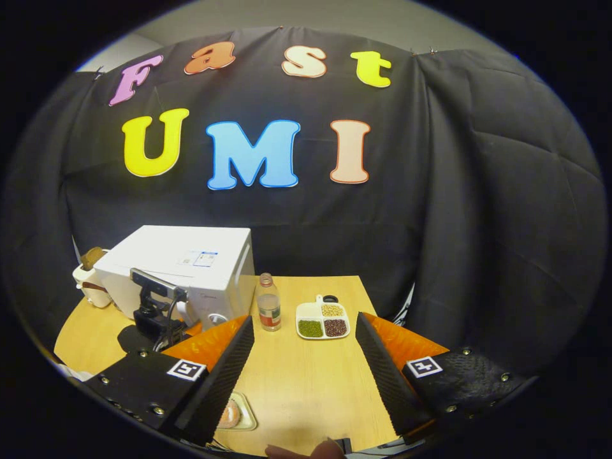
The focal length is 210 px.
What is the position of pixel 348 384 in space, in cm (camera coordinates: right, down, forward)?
(10.0, 40.0, 32.9)

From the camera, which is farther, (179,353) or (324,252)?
(324,252)

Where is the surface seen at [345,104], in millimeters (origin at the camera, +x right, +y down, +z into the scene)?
(153, -545, 641)

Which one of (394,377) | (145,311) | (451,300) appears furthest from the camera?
(451,300)

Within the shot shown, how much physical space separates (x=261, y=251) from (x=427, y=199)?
696 millimetres

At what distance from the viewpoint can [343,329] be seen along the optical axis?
48.4 cm

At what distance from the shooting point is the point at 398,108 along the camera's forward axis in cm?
65.1

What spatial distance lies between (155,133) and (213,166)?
0.33 m

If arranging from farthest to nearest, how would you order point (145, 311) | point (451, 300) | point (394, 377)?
point (451, 300), point (145, 311), point (394, 377)

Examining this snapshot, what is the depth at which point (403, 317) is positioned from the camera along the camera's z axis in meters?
0.89

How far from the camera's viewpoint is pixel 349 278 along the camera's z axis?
722mm

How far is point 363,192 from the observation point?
0.76 meters

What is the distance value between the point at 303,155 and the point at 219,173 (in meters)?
0.31

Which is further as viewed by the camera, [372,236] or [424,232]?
[372,236]

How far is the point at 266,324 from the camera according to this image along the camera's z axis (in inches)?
18.74

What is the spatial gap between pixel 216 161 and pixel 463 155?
0.89m

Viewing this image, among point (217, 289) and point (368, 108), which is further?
point (368, 108)

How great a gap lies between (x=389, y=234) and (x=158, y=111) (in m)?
1.13

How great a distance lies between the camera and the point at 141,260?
0.38m

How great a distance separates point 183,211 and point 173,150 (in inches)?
10.92

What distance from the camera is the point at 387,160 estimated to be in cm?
72.6

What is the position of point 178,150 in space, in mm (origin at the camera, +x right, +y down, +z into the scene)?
(-477, -340, 605)

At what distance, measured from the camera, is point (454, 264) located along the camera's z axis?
55.4 centimetres
